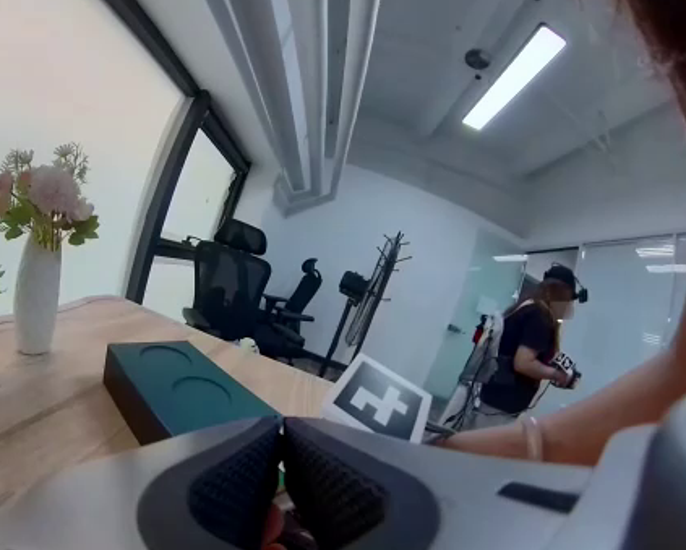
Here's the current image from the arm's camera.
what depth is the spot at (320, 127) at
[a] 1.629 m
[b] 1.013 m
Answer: a
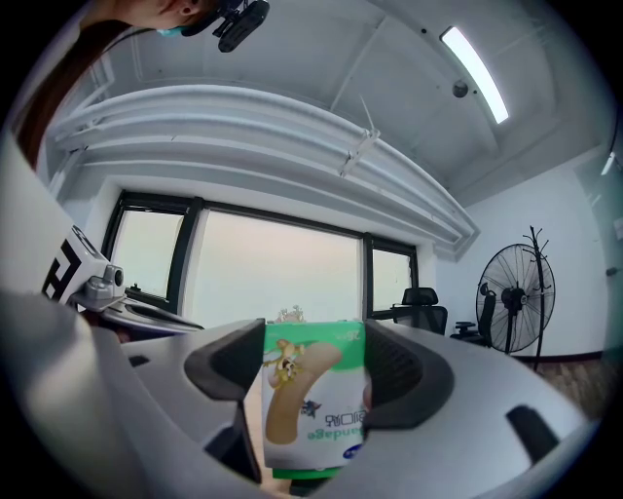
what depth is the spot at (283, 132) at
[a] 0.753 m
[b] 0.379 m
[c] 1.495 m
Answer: a
